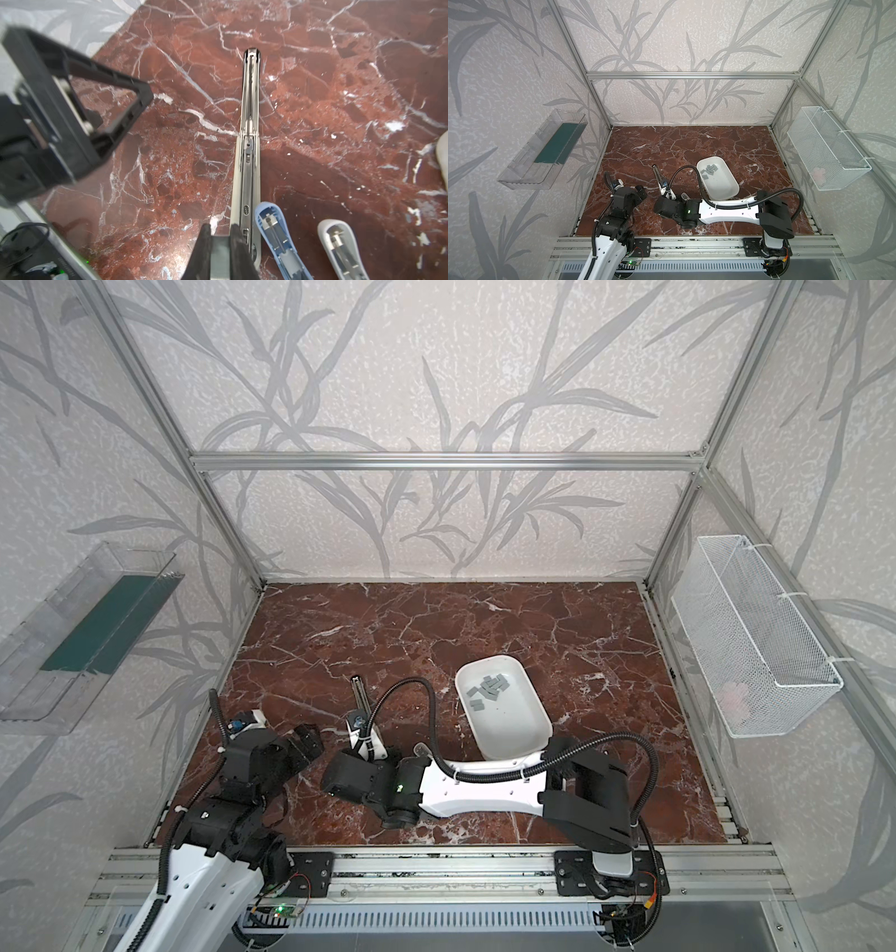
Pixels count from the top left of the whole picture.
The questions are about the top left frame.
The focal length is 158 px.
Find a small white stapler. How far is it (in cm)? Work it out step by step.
Location: (339, 244)
Opposite edges: (328, 258), (357, 245)
Span in the image = √((357 - 328)² + (258 - 245)²) = 32 px
Real span ≈ 2.9 cm
Distance = focal length · real span / span in the image = 158 · 2.9 / 32 = 14.3 cm
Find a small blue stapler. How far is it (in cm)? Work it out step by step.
Location: (279, 237)
Opposite edges: (270, 249), (291, 239)
Span in the image = √((291 - 270)² + (249 - 239)²) = 23 px
Real span ≈ 2.4 cm
Distance = focal length · real span / span in the image = 158 · 2.4 / 23 = 16.5 cm
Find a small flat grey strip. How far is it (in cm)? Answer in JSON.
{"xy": [221, 247], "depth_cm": 7.5}
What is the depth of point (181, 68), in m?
0.30
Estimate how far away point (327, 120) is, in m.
0.22
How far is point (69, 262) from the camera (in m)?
0.20
